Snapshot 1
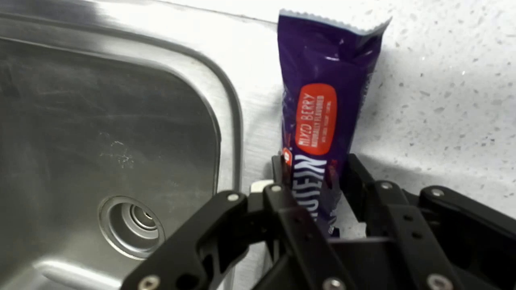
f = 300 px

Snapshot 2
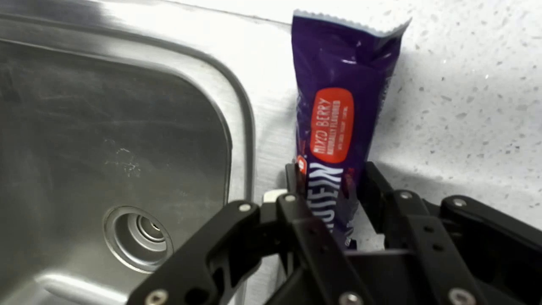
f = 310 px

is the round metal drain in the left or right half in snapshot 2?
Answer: left
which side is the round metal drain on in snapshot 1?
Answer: left
